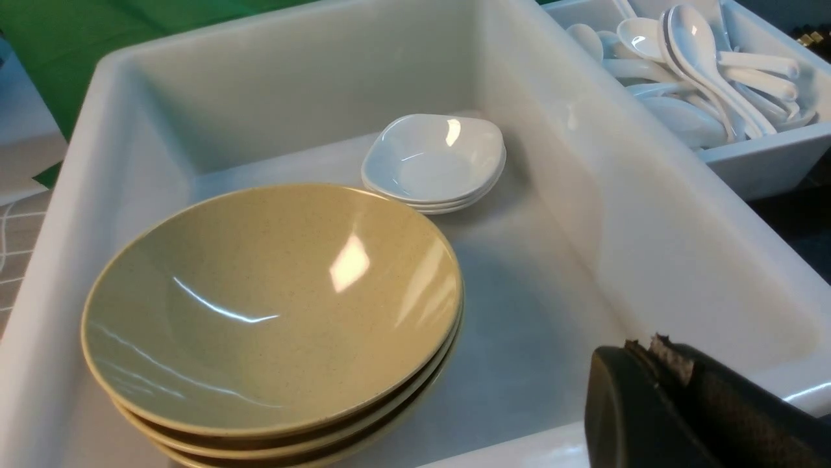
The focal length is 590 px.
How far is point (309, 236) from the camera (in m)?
0.45
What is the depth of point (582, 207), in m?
0.47
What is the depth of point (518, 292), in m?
0.47
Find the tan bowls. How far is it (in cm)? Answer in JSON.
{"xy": [272, 306], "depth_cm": 43.7}
